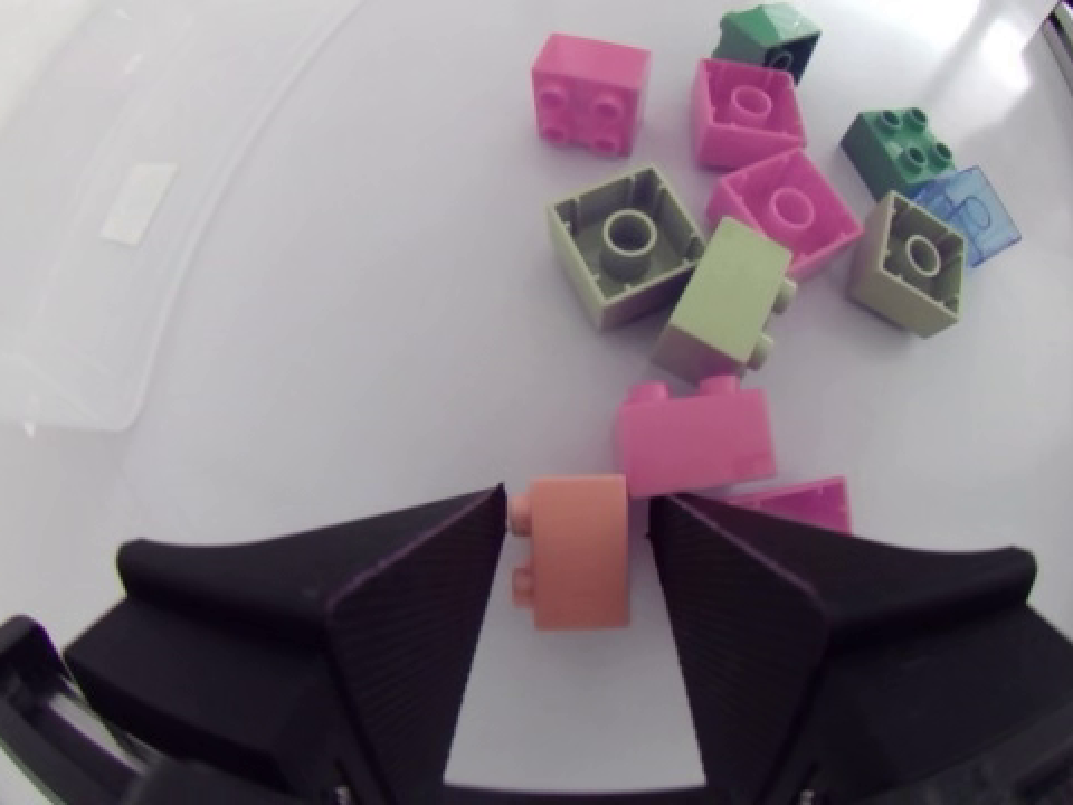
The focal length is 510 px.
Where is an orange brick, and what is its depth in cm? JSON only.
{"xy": [577, 562], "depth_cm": 9.7}
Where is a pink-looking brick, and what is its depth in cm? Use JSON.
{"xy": [691, 432], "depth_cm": 10.0}
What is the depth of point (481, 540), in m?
0.090
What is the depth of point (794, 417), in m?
0.130
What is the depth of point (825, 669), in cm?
3.6
